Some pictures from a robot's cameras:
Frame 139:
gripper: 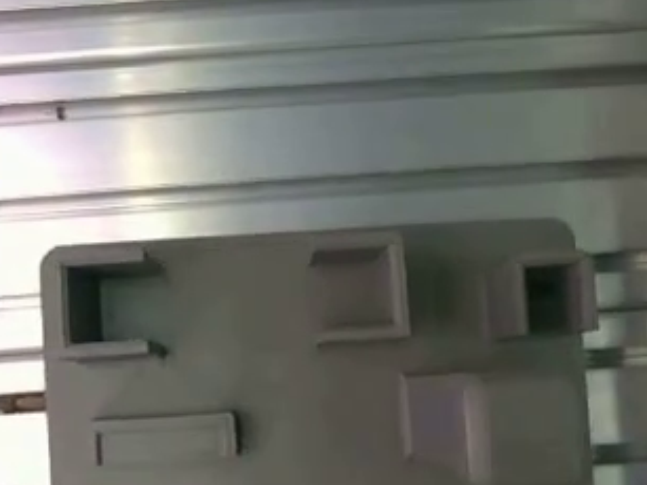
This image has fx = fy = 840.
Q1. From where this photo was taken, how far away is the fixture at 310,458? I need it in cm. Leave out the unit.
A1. 32.6

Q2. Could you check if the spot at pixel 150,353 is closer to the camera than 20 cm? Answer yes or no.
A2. No

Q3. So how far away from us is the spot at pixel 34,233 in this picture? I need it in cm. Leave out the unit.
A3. 34.1

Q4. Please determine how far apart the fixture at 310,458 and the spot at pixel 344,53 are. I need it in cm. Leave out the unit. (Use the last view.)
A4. 16.8

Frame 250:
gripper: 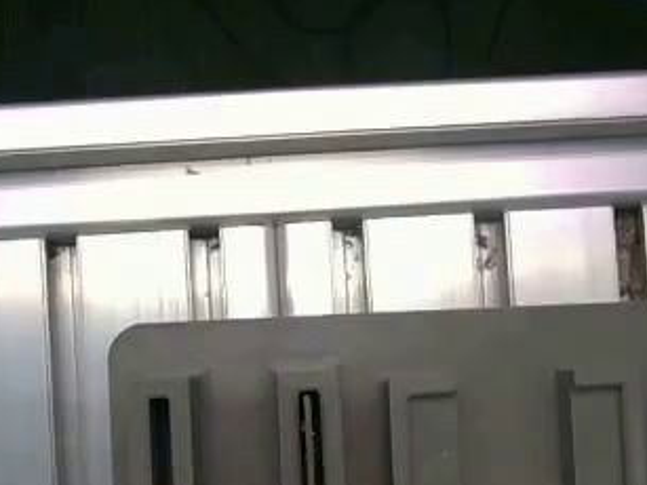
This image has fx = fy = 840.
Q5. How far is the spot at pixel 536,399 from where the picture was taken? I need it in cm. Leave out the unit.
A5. 22.3

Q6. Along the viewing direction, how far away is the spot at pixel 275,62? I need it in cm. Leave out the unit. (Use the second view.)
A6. 110.1

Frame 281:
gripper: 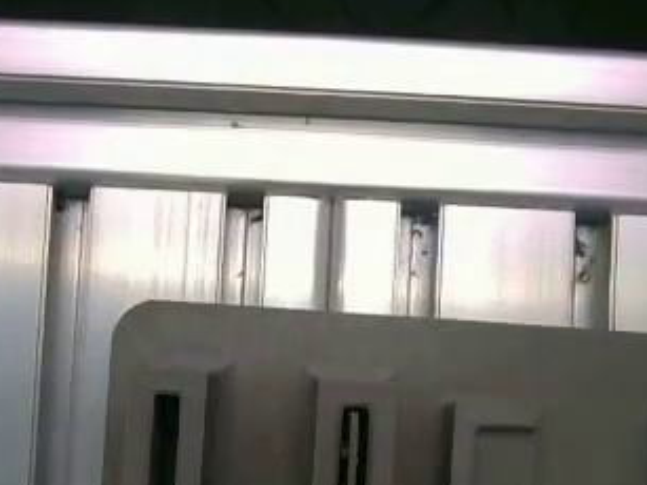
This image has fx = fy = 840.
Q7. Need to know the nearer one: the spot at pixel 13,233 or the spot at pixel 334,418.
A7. spot at pixel 334,418

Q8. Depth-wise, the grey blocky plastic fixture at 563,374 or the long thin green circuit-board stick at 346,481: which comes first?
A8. long thin green circuit-board stick

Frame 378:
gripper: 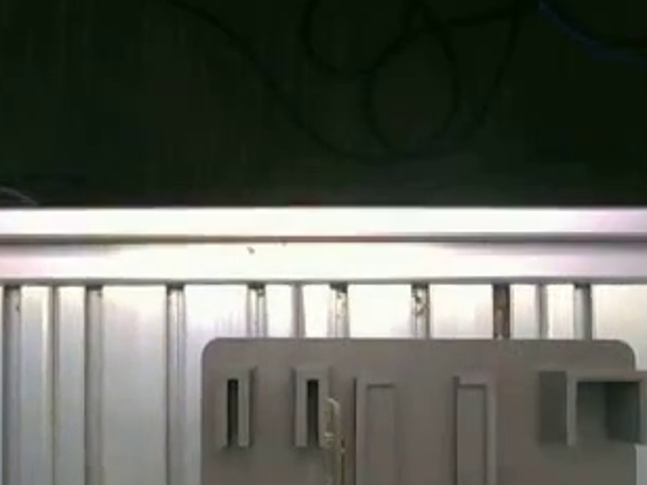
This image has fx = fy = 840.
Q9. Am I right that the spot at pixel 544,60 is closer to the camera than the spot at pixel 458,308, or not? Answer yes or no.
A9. No

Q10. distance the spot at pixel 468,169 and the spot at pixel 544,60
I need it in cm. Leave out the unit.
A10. 20.2

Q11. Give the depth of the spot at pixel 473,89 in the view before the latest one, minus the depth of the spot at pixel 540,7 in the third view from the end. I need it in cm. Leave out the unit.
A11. -93.8

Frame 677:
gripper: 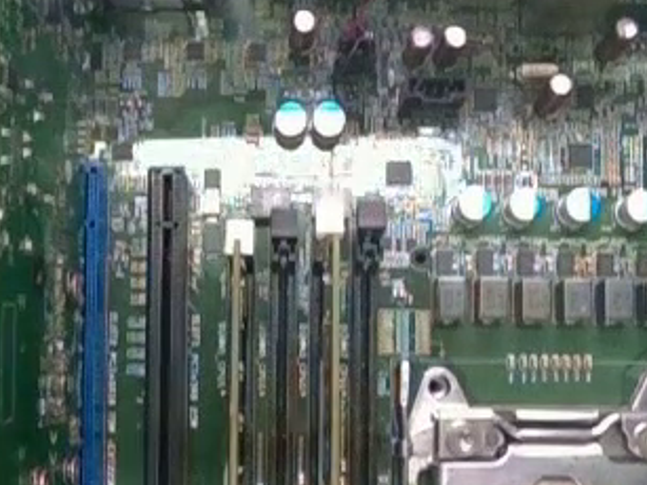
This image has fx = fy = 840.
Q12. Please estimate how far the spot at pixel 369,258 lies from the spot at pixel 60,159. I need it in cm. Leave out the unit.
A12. 7.4

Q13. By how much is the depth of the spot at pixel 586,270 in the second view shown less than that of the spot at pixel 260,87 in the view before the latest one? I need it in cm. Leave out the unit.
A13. 103.8

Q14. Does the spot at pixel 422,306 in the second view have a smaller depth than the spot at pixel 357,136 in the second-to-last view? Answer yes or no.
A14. Yes

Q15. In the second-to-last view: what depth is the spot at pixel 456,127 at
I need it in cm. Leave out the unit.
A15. 128.3

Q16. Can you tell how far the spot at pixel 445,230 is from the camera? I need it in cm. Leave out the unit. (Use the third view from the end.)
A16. 19.4

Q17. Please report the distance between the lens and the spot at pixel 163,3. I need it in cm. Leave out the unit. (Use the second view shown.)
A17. 110.2

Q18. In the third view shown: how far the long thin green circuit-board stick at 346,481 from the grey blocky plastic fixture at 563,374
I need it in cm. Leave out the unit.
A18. 5.6

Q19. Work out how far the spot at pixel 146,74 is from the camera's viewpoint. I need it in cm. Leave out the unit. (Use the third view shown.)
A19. 19.5

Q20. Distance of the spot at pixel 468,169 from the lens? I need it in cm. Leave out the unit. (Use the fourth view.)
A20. 127.5

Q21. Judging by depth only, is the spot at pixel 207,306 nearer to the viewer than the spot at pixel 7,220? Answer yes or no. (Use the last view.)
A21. No

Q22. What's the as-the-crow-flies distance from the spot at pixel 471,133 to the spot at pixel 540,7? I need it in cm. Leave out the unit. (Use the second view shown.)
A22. 96.4

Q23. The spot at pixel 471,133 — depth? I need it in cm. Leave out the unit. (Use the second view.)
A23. 24.2

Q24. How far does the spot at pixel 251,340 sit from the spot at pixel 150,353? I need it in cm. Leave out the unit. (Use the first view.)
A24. 4.6

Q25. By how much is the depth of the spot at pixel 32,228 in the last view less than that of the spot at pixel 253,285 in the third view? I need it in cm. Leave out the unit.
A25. 3.4

